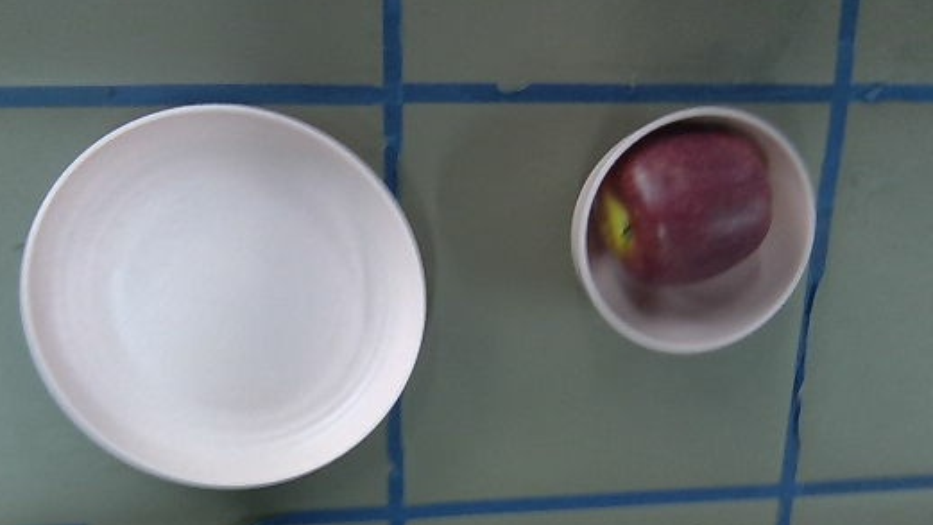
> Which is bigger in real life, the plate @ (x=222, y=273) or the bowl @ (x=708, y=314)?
plate
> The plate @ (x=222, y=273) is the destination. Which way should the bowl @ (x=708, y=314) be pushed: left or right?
left
